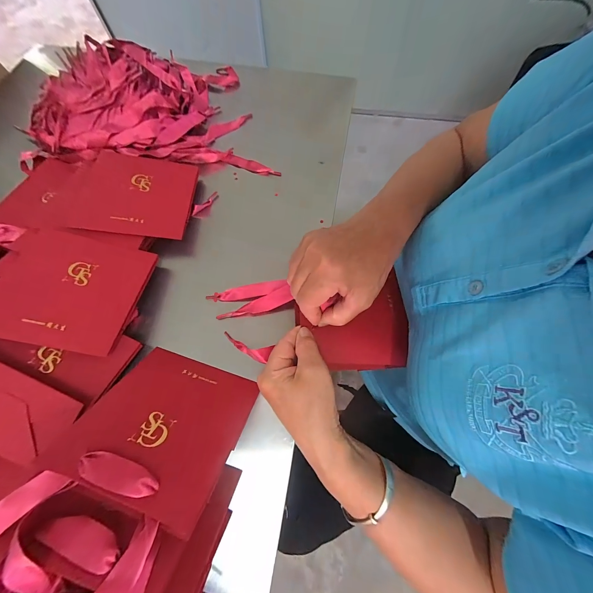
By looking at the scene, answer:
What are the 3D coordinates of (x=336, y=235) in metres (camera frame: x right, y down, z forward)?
(0.035, -0.052, 0.217)

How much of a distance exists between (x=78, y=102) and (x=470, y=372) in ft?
2.06

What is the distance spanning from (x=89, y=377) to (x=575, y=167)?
44.6 cm

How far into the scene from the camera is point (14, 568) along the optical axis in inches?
6.51

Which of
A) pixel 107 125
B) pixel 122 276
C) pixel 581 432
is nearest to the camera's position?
pixel 581 432

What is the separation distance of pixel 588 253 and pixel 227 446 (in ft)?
0.97

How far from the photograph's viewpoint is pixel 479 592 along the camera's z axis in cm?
20.1

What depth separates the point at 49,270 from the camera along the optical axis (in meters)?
0.30

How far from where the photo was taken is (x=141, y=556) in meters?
0.17

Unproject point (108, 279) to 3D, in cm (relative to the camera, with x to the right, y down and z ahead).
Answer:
(-23.1, -2.1, 31.2)

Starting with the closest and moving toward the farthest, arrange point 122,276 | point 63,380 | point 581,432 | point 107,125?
1. point 581,432
2. point 63,380
3. point 122,276
4. point 107,125

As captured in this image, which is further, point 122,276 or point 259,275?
point 259,275

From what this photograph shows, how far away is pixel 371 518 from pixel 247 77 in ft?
2.31

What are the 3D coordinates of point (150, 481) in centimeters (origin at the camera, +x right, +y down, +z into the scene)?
(-11.1, 14.1, 19.4)

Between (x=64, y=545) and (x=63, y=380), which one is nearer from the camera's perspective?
(x=64, y=545)

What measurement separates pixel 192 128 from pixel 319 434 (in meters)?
0.52

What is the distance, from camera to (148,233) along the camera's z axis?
0.34 metres

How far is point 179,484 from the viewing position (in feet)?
0.66

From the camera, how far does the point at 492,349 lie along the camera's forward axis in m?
0.18

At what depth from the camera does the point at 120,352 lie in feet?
0.95

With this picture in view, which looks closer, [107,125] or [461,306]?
[461,306]

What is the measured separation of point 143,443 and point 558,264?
1.077 ft

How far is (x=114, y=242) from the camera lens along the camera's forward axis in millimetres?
333
